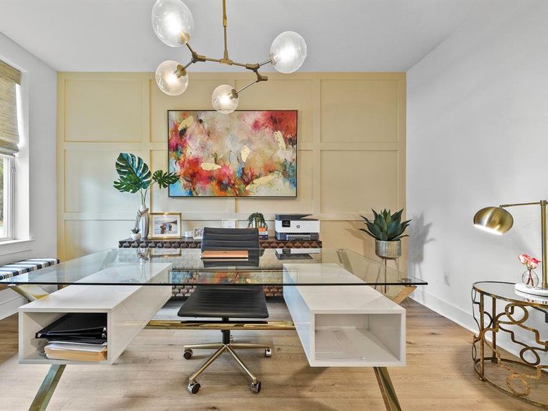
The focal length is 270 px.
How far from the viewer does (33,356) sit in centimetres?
115

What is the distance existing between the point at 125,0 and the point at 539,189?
3497 millimetres

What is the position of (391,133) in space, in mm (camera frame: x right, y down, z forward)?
(1511, -932, 3490)

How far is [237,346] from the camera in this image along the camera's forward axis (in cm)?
188

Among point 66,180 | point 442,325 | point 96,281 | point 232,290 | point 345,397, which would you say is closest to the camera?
point 96,281

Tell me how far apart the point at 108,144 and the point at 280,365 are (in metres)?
3.24

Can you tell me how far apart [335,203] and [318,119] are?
1.11 metres

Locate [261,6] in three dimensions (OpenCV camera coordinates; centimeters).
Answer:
(-11, -168, 226)

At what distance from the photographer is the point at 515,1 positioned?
2.10 metres

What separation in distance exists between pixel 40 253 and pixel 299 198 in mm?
3174

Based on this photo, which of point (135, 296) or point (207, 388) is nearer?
point (135, 296)

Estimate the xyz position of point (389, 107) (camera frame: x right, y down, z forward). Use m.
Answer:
(1.48, -1.27, 3.49)

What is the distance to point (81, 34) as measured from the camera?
260cm

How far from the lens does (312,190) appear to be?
3.48m

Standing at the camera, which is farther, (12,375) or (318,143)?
(318,143)

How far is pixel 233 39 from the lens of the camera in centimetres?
270

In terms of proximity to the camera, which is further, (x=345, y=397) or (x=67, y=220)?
(x=67, y=220)

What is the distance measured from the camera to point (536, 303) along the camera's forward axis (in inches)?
60.3

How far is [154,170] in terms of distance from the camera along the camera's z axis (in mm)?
3382

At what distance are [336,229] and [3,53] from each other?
407 cm

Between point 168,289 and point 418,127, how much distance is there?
322 cm

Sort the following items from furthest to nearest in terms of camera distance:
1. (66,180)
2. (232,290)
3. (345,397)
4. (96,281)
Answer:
(66,180) → (232,290) → (345,397) → (96,281)

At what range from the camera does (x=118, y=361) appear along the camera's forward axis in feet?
6.21
